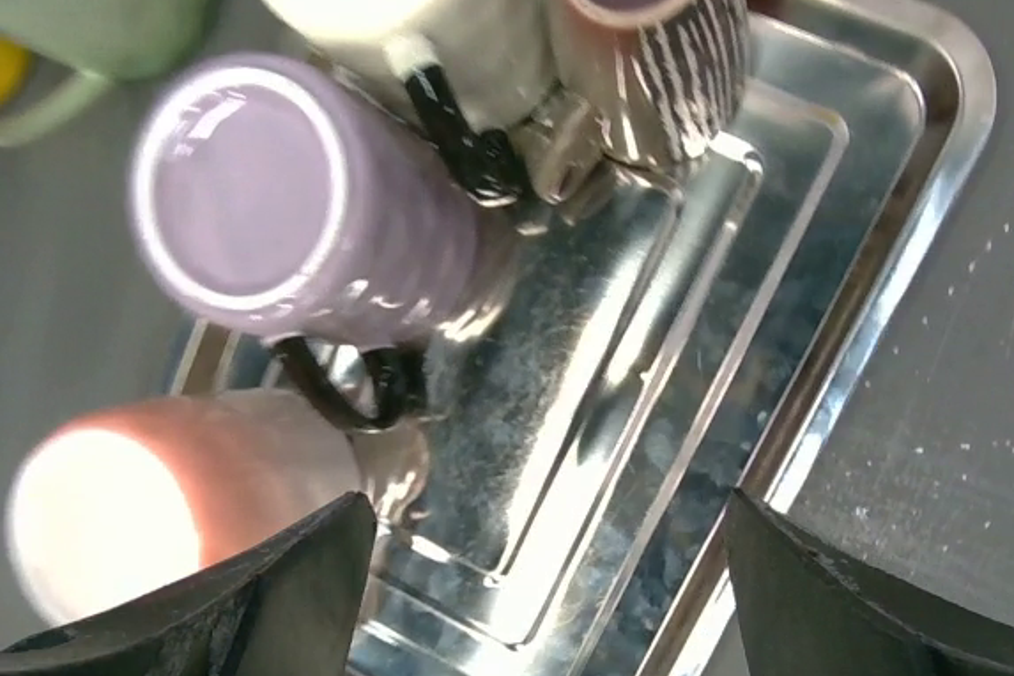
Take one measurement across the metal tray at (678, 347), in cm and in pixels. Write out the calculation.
Actual size ≈ 13.2 cm
Edge pixels: (509, 304), (810, 465)
Size in pixels = √((810 − 509)² + (465 − 304)²) = 341 px
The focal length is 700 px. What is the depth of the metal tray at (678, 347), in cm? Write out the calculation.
Depth = focal length × actual size / size in pixels = 700 × 13.2 / 341 = 27.1 cm
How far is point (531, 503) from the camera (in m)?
0.284
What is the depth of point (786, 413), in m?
0.261
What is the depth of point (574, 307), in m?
0.274
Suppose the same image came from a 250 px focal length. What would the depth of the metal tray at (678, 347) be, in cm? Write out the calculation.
Depth = focal length × actual size / size in pixels = 250 × 13.2 / 341 = 9.7 cm
